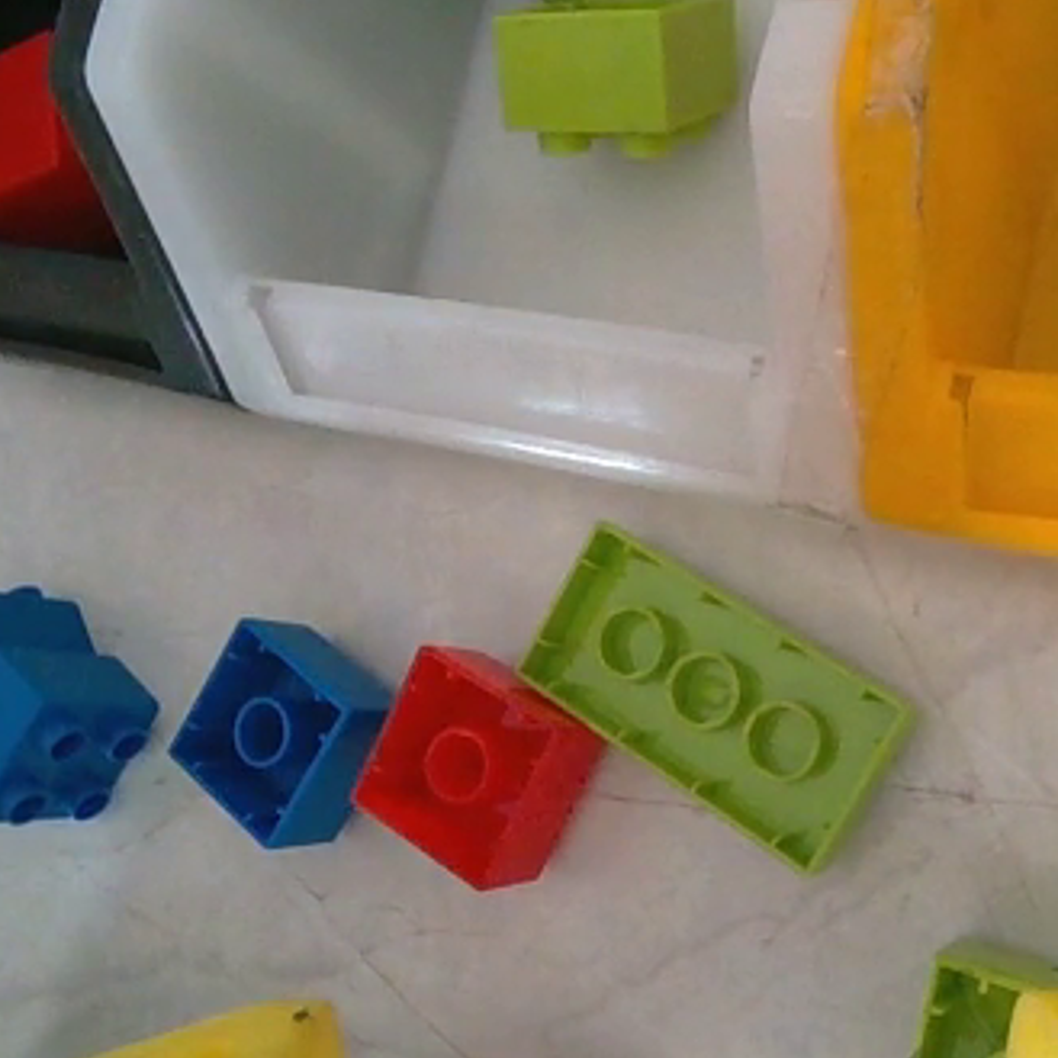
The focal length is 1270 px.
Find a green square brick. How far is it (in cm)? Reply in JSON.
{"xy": [641, 69], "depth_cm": 20.3}
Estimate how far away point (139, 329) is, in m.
0.238
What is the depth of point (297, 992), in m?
0.252
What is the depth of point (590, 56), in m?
0.206
